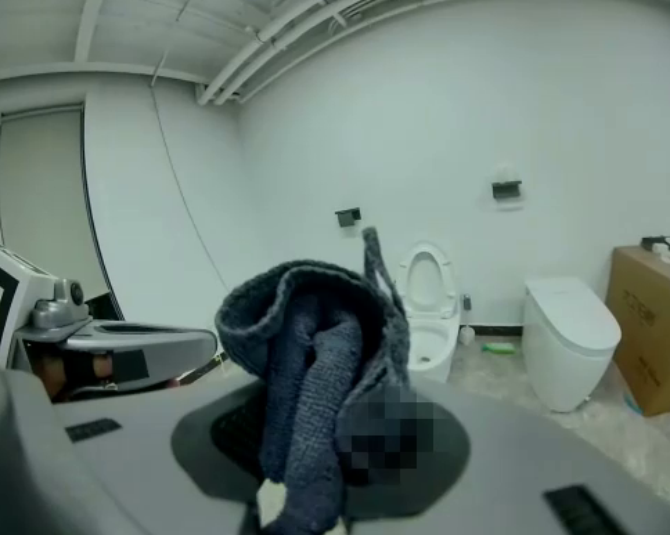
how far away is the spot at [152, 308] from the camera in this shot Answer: about 1289 millimetres
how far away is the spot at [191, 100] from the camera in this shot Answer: about 1461 millimetres
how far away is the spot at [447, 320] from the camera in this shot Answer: about 1142 millimetres
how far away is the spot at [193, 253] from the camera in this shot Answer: about 1613 millimetres
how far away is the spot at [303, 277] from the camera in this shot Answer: about 78 millimetres
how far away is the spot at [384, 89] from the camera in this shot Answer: about 1230 millimetres
